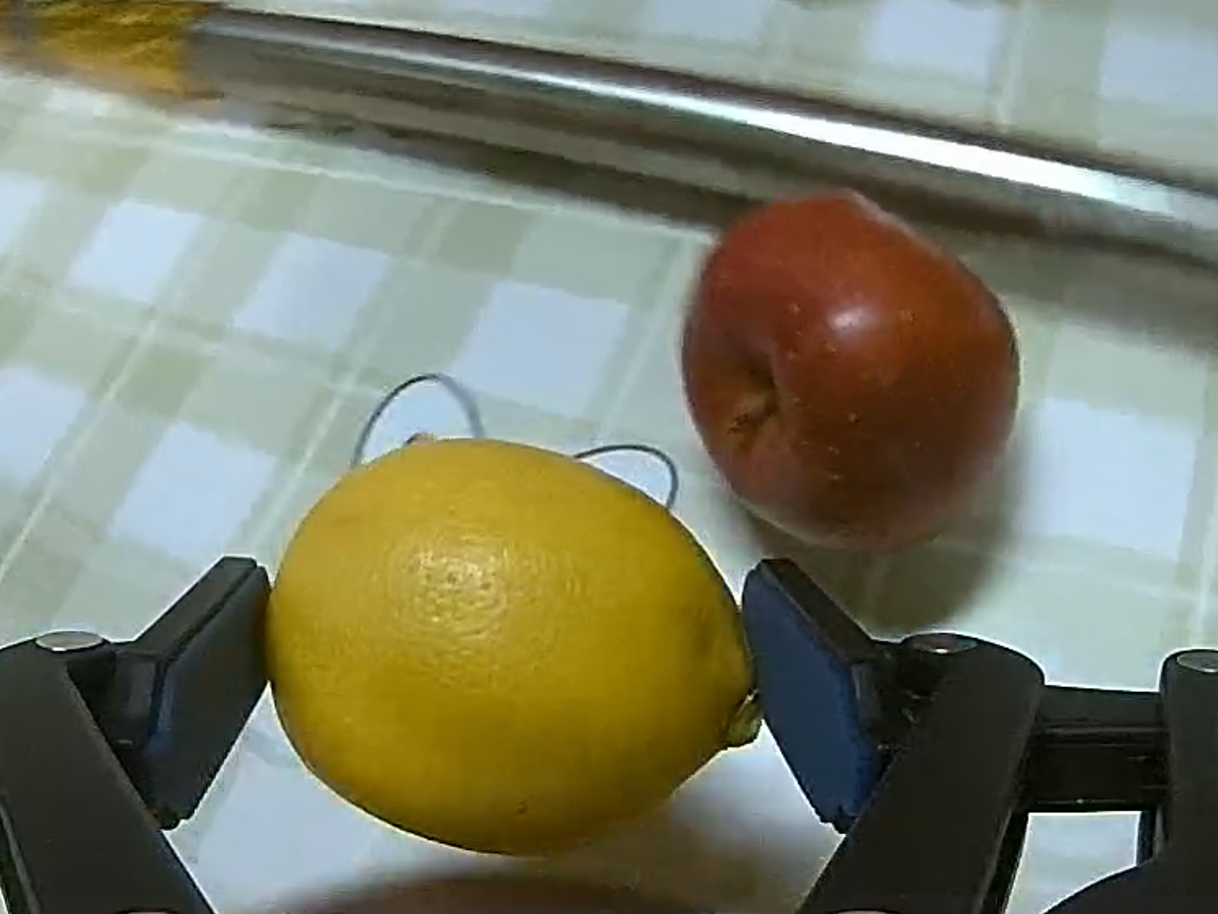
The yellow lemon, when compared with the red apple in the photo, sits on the left.
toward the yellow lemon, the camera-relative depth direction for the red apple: closer
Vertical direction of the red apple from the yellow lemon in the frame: up
